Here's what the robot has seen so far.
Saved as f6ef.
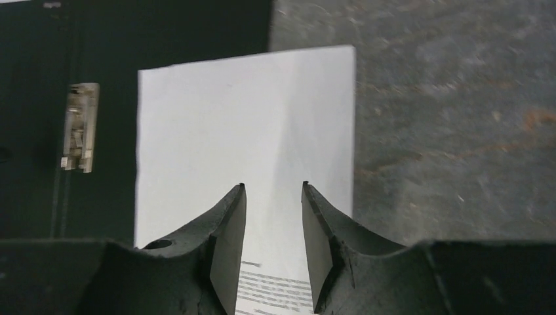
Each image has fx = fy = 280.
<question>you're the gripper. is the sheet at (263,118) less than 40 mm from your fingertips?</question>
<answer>nope</answer>
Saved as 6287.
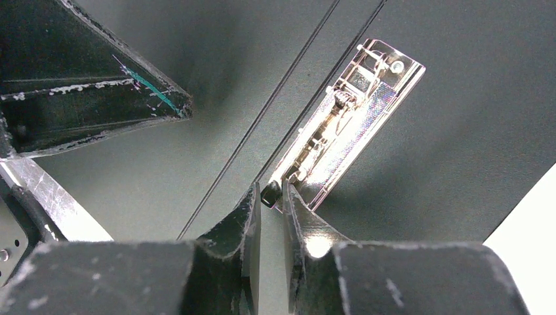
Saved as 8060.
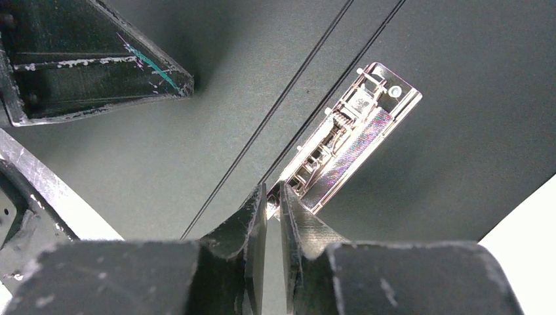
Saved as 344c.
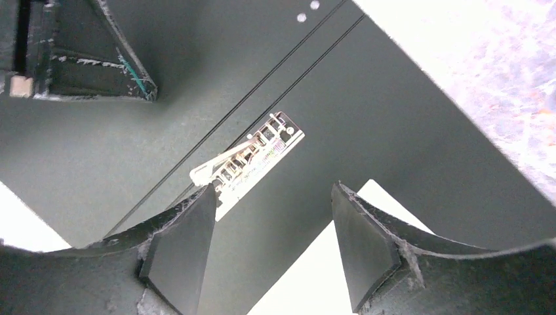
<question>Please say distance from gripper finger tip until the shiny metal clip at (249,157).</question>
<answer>83 mm</answer>
